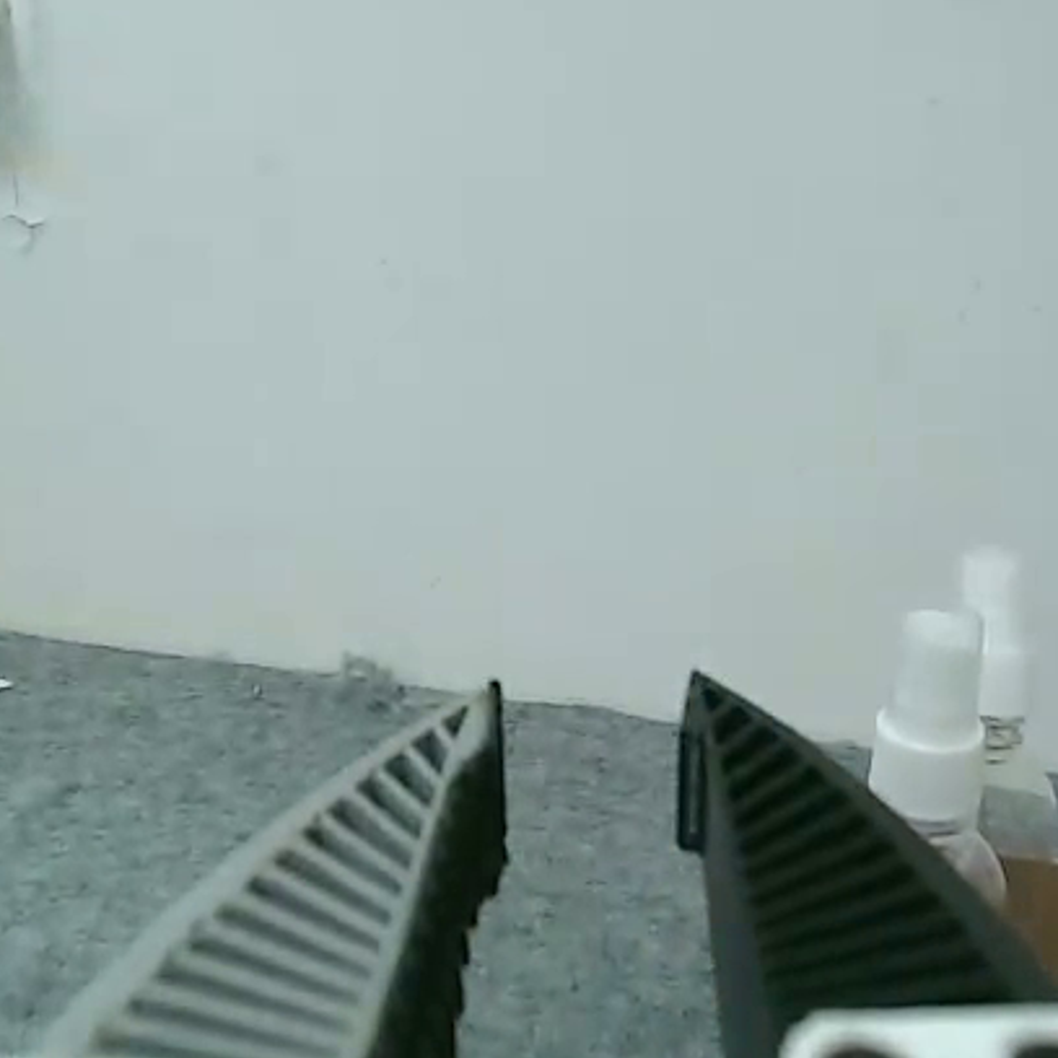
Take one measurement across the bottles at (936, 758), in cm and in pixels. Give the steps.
True span ≈ 2.3 cm
Edge pixels: (870, 765), (984, 754)
Span in pixels = √((984 − 870)² + (765 − 754)²) = 115 px
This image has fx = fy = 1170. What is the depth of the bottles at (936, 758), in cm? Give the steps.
Distance = focal length × true span / span in pixels = 1170 × 2.3 / 115 = 23.4 cm
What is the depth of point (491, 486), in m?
0.495
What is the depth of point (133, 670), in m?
0.526
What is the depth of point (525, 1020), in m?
0.334
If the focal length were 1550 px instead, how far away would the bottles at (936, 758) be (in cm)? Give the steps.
Distance = focal length × true span / span in pixels = 1550 × 2.3 / 115 = 31.0 cm
